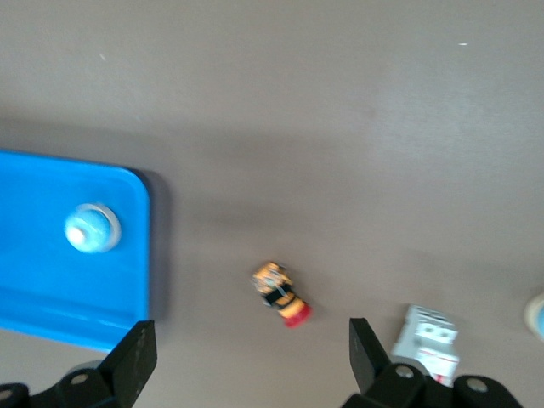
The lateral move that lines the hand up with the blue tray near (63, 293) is 300 mm to the left.
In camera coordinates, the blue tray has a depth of 486 mm.
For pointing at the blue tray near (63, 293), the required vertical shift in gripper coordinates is down.
